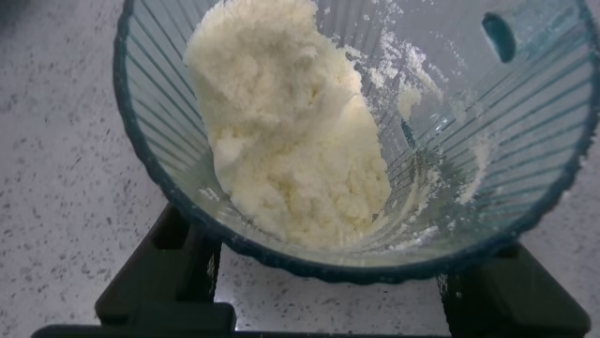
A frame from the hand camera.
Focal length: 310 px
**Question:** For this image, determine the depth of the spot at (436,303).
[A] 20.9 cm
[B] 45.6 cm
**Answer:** [A] 20.9 cm

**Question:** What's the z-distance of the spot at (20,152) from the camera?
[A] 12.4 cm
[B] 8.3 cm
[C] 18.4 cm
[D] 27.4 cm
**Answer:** [C] 18.4 cm

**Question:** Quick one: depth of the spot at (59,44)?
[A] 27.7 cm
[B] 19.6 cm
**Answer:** [B] 19.6 cm

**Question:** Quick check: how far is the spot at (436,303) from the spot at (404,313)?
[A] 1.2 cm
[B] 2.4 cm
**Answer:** [B] 2.4 cm

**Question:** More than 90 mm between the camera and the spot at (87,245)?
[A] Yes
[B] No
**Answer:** [A] Yes

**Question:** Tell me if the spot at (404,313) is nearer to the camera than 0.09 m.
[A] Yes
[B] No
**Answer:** [B] No

